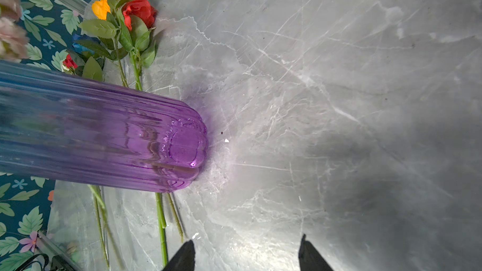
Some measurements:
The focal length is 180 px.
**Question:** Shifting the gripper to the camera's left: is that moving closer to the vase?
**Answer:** yes

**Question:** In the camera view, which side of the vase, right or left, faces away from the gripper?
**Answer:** left

